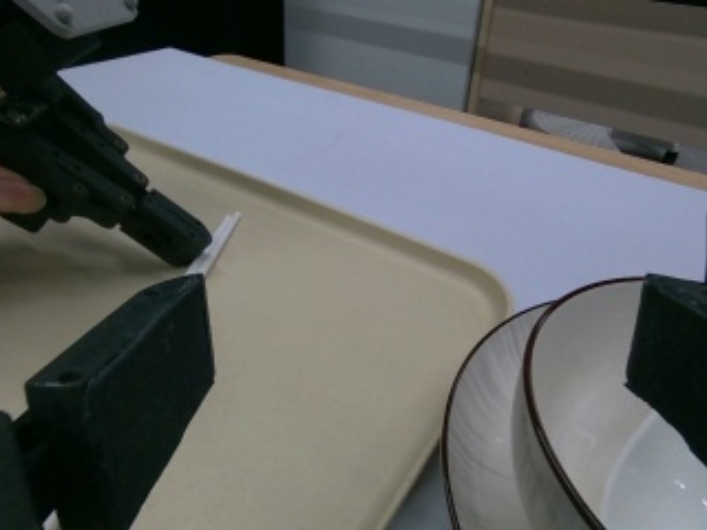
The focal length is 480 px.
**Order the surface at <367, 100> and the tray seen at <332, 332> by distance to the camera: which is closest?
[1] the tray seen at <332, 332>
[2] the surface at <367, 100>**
1

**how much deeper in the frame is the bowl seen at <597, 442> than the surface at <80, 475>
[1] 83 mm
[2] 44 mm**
1

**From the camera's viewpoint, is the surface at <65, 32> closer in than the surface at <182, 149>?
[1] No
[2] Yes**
2

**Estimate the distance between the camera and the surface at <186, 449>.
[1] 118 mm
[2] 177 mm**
2

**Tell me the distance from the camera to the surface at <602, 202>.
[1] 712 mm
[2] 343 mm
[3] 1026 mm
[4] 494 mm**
2

